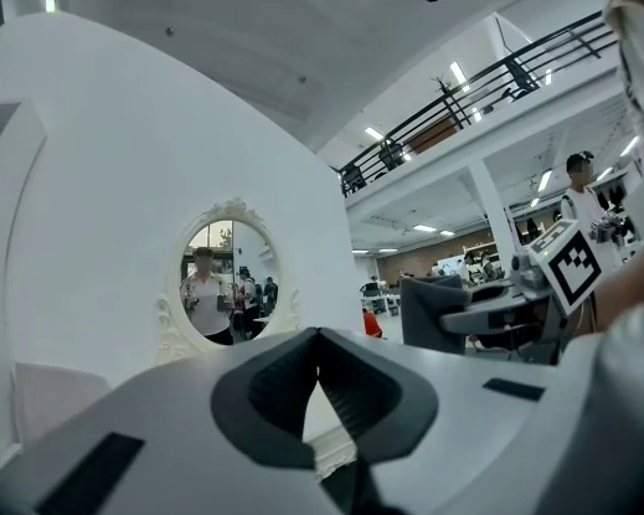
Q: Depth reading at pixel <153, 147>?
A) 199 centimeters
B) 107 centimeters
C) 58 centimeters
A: C
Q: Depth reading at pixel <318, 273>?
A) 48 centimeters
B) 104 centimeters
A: B
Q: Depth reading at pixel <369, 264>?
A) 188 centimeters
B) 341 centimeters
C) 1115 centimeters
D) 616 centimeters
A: D
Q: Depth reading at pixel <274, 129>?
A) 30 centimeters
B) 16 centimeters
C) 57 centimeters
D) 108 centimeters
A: D
